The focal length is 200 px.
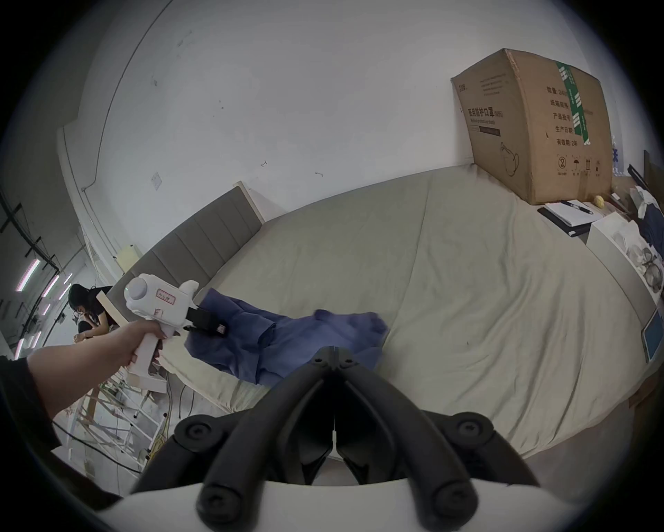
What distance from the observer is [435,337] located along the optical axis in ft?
0.910

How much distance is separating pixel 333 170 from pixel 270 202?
54.4 cm

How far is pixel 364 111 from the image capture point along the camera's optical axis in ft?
2.773

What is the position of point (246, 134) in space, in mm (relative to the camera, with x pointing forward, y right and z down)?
(1054, -577, -891)

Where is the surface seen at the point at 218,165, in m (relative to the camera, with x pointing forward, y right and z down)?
(1.242, -0.887, -0.792)

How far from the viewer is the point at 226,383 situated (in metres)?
0.361

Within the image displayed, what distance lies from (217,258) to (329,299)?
0.911m

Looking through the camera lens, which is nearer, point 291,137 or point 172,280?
point 172,280

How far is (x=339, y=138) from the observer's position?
3.224ft

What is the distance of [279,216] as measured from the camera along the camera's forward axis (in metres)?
1.433

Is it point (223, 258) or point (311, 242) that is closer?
point (311, 242)

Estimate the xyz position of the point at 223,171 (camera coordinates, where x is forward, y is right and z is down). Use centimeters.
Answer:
(127.4, -84.6, -74.3)

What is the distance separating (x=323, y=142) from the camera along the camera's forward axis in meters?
1.015

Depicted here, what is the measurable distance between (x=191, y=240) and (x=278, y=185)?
2.264 ft

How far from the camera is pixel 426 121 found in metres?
0.789

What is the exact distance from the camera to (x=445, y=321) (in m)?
0.290

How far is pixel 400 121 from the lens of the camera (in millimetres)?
831

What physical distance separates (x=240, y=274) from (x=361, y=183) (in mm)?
858

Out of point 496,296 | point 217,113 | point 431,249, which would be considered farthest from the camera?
point 217,113

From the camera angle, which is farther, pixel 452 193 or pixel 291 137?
pixel 291 137

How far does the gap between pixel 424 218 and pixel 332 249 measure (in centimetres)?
31.7

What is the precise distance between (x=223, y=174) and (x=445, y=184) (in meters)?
1.500

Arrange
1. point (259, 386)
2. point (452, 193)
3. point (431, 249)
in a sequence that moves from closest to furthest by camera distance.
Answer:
point (259, 386) < point (431, 249) < point (452, 193)
